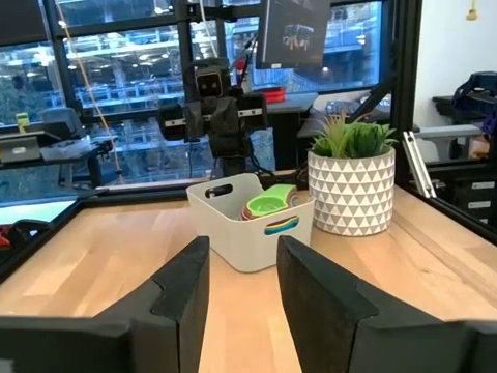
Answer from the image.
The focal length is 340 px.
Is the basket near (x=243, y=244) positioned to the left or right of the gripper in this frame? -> Right
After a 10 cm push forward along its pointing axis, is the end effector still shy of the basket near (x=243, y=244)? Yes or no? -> Yes
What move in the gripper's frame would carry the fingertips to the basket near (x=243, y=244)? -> 3.2 cm right, 16.3 cm down, 29.7 cm forward
